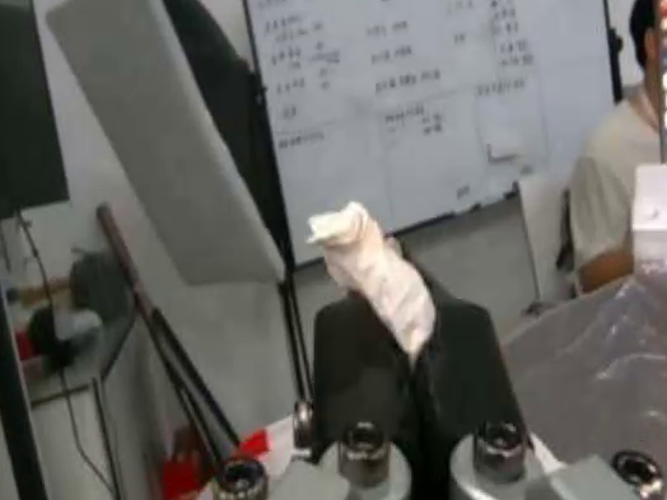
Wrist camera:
Measured in 3D, the distance from the point at (x=257, y=361) to the whiteboard at (x=430, y=65) is 4.8 feet.
Measured in 3D, the distance from the point at (x=192, y=88) to the point at (x=10, y=396) is 2.1 feet.
Measured in 3D, the distance from the point at (x=197, y=402) to the point at (x=224, y=71) is 5.9 feet.
Measured in 3D, the distance from the point at (x=87, y=442) to the point at (x=127, y=355) is 2.7 feet.
